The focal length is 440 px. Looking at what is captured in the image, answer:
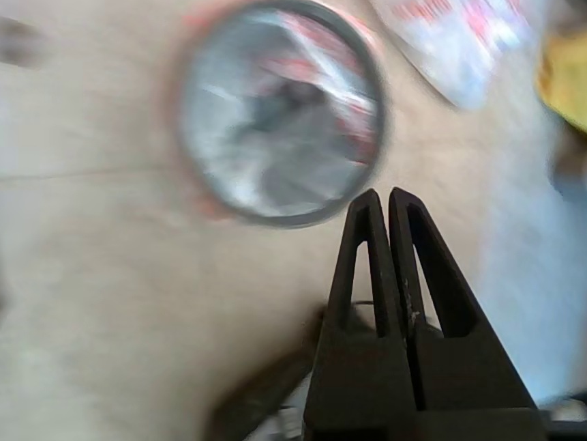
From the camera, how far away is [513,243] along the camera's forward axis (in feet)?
3.295

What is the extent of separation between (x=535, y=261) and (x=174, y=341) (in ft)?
2.785

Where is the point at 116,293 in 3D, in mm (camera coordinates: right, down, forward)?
(-278, 117, 738)

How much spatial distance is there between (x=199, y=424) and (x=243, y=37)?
0.658 meters

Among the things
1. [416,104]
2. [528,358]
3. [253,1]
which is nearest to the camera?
[253,1]

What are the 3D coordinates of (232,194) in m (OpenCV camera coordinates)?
(-0.064, -0.027, 0.482)

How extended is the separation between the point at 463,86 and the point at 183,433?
2.699 ft

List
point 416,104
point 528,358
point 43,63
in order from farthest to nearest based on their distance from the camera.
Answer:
point 528,358 → point 416,104 → point 43,63

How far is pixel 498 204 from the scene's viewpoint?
3.184 feet

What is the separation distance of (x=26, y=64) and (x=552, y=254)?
113.9 centimetres

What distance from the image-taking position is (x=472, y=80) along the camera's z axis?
81.5cm

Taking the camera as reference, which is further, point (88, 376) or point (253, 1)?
point (88, 376)

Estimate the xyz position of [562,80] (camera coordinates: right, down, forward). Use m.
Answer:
(0.585, -0.306, 0.898)

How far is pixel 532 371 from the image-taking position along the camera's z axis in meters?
1.055

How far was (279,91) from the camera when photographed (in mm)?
587

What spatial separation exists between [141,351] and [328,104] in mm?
510

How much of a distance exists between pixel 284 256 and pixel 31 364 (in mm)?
422

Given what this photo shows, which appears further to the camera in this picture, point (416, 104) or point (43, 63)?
point (416, 104)

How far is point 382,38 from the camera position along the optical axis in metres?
0.811

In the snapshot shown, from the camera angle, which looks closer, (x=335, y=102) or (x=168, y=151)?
(x=335, y=102)

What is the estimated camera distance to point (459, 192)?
930 mm

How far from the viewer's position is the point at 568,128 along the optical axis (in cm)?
100.9

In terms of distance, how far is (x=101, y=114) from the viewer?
69.2 centimetres
